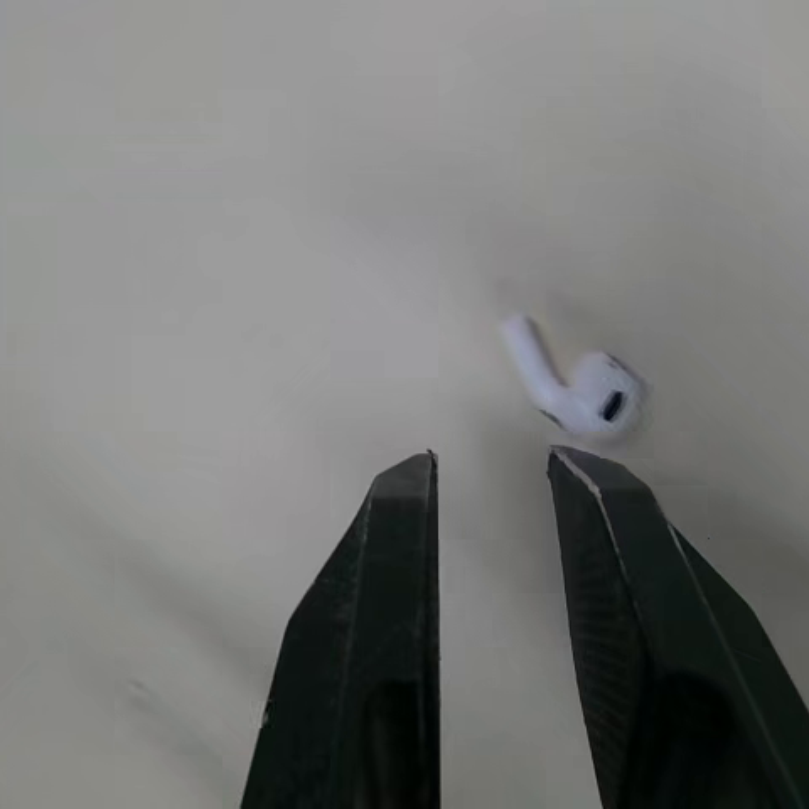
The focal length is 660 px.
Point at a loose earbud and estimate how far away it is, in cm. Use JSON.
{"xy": [578, 383], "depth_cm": 12.0}
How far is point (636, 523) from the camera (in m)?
0.072
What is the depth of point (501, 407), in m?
0.122
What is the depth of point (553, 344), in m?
0.121
